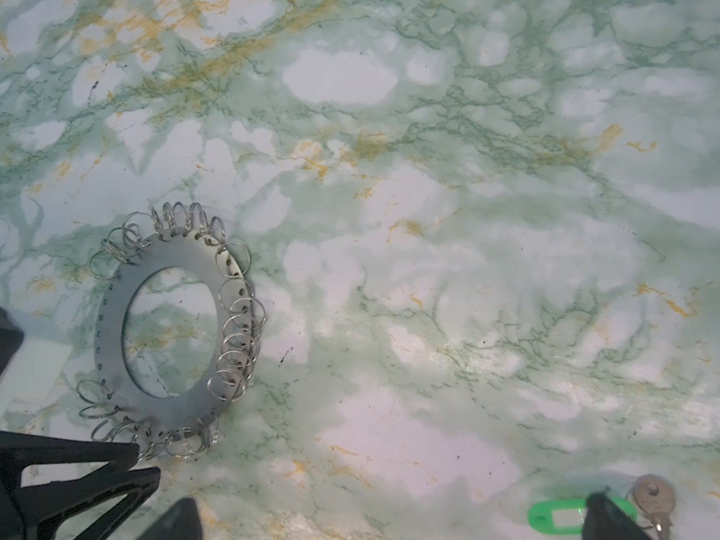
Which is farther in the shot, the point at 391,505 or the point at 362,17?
the point at 362,17

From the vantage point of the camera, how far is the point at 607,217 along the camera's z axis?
0.216m

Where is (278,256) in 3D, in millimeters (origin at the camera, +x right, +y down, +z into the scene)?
(-51, -8, 277)

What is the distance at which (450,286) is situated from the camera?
0.776 feet

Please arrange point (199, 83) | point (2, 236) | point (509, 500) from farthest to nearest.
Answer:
point (2, 236)
point (199, 83)
point (509, 500)

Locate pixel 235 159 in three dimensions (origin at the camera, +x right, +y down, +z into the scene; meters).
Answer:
(-0.086, -0.072, 0.302)

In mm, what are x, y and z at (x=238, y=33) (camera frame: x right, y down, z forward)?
(-89, -163, 321)

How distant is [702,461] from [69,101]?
1.616 ft

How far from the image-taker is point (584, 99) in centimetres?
23.0

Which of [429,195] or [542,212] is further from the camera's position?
[429,195]

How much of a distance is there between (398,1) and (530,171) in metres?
0.141

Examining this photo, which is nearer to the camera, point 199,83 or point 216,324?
point 216,324

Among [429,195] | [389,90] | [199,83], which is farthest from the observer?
[199,83]

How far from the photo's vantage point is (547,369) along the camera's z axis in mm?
213

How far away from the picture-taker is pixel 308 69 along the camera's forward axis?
294 millimetres

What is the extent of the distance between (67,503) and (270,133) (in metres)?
0.228

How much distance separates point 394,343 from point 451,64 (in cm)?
16.2

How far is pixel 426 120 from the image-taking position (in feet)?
0.849

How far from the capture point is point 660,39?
0.222 meters

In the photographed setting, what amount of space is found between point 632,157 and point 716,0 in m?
0.089

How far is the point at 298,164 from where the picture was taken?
0.284m

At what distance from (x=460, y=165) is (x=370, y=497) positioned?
0.184m

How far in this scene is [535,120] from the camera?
0.236 meters
